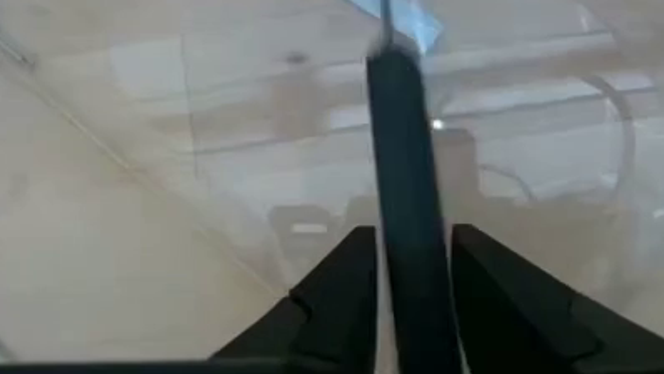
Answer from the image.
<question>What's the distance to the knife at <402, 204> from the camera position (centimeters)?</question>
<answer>11.5</answer>
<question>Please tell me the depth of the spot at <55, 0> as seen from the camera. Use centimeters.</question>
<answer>16.9</answer>
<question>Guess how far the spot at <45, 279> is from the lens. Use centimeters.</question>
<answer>17.3</answer>
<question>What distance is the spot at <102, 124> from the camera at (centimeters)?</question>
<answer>16.8</answer>
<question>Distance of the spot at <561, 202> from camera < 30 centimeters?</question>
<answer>Yes</answer>
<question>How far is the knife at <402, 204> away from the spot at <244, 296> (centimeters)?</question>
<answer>6.7</answer>
